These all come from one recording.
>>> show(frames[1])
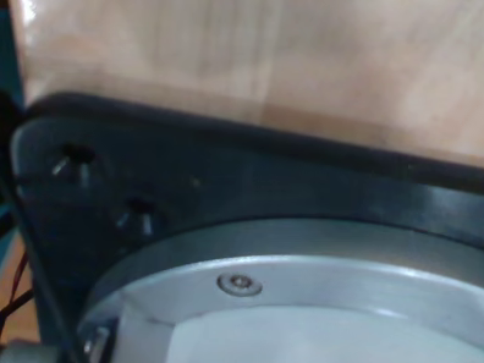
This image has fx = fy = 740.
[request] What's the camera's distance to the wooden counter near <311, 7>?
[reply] The wooden counter near <311, 7> lies at roughly 10.1 cm from the camera.
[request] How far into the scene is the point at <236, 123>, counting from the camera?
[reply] The z-distance from the camera to the point at <236, 123> is 12.2 cm.
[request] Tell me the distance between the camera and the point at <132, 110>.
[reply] From the viewpoint of this photo, the point at <132, 110> is 12.1 cm away.
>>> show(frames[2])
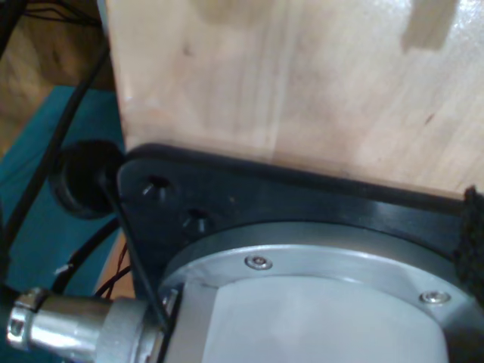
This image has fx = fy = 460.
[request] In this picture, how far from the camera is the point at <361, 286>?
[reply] From where the picture was taken, the point at <361, 286> is about 13.7 cm away.
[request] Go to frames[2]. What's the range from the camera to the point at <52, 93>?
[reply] The range from the camera to the point at <52, 93> is 121.9 cm.
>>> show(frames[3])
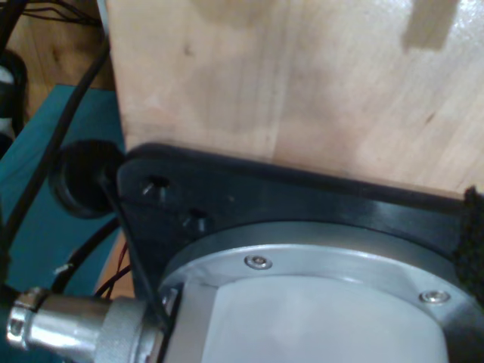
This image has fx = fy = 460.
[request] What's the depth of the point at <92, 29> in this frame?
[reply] The point at <92, 29> has a depth from the camera of 107.8 cm.
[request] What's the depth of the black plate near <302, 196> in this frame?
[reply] The camera is separated from the black plate near <302, 196> by 12.2 cm.
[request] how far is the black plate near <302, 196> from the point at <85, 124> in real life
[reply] Between the point at <85, 124> and the black plate near <302, 196>, the distance is 97.4 cm.
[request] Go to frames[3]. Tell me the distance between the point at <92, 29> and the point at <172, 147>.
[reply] The point at <92, 29> and the point at <172, 147> are 106.8 cm apart.
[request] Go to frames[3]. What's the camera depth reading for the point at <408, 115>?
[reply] The point at <408, 115> has a depth from the camera of 10.2 cm.
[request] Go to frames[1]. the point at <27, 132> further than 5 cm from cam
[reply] yes
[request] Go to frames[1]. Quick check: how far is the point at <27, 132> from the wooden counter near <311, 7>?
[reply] The straight-line distance between the point at <27, 132> and the wooden counter near <311, 7> is 5.2 cm.
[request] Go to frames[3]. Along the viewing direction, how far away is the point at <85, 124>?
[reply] Looking through the camera, the point at <85, 124> is about 101.7 cm away.
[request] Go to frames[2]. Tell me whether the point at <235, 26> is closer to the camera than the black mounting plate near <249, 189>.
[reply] yes
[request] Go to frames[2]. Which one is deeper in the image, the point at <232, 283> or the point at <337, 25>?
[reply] Of the point at <337, 25> and the point at <232, 283>, the more remote from the camera is the point at <232, 283>.
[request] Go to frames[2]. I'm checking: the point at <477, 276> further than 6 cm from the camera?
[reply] yes
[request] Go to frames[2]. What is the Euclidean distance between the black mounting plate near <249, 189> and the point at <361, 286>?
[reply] The real-world distance between the black mounting plate near <249, 189> and the point at <361, 286> is approximately 4.6 cm.
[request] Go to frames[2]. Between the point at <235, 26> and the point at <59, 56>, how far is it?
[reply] The distance of the point at <59, 56> from the point at <235, 26> is about 118.8 cm.
